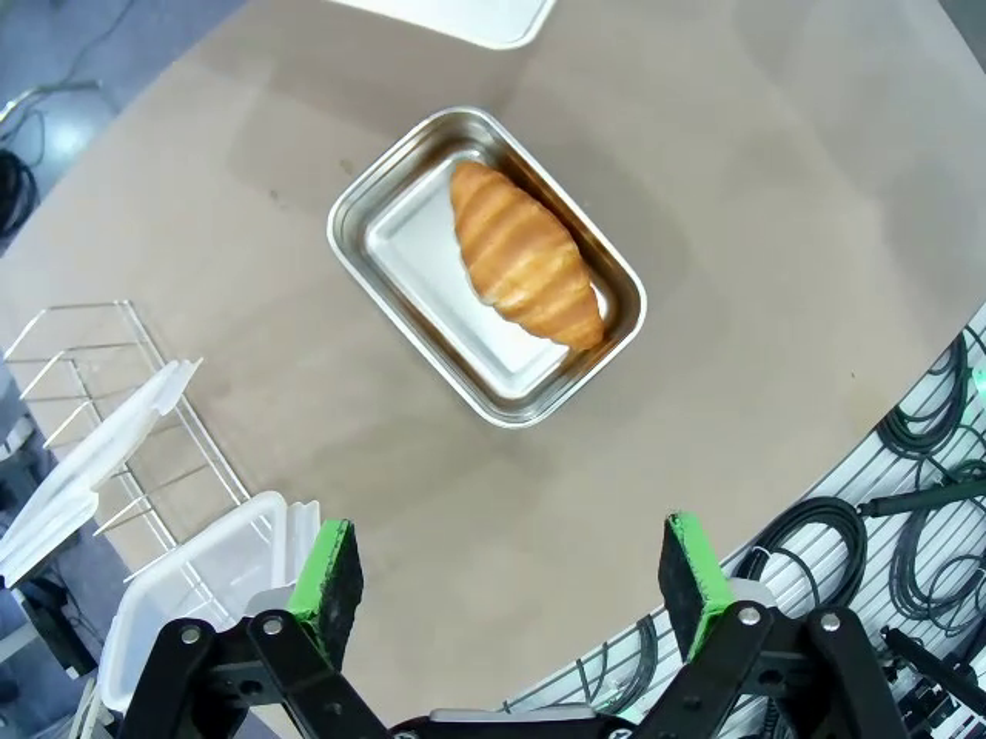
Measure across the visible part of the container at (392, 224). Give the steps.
True size: about 12.9 cm
Opposite edges: (409, 337), (565, 194)
Size in the image = sqrt((565 - 409)^2 + (337 - 194)^2) = 212 px
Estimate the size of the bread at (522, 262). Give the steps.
True size: about 13.7 cm
Opposite edges: (451, 191), (600, 339)
Size in the image = sqrt((600 - 451)^2 + (339 - 191)^2) = 210 px
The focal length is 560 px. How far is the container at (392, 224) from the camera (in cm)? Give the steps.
Distance = focal length * true size / size in the image = 560 * 12.9 / 212 = 34.1 cm
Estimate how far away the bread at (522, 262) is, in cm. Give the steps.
Distance = focal length * true size / size in the image = 560 * 13.7 / 210 = 36.5 cm
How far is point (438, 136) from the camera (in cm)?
34.2
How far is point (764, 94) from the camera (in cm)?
36.4
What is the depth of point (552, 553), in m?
0.399
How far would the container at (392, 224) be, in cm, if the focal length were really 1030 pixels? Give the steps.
Distance = focal length * true size / size in the image = 1030 * 12.9 / 212 = 62.7 cm
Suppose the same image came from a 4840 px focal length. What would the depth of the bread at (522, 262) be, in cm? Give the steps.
Distance = focal length * true size / size in the image = 4840 * 13.7 / 210 = 315.8 cm
